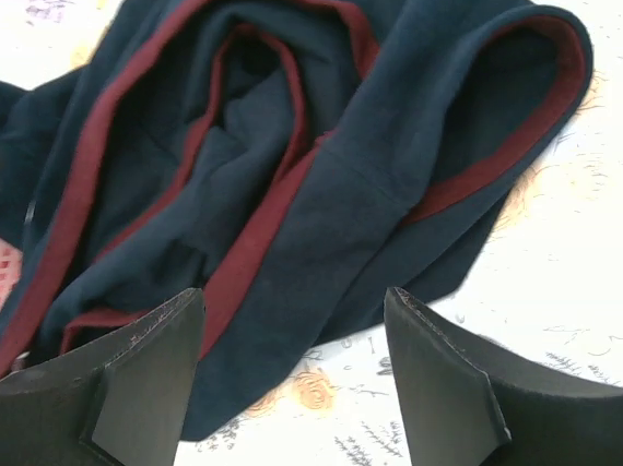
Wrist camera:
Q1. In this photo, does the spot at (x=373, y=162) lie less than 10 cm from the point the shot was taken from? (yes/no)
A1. No.

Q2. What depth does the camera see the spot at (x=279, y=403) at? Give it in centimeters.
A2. Its depth is about 25.0 cm.

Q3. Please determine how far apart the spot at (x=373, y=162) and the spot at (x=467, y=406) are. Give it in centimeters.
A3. Around 11.2 cm, point to point.

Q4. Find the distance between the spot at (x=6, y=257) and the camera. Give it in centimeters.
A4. Roughly 32.3 cm.

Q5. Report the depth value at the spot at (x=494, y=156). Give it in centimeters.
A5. Approximately 19.5 cm.

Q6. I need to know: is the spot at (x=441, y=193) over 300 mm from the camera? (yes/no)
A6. No.

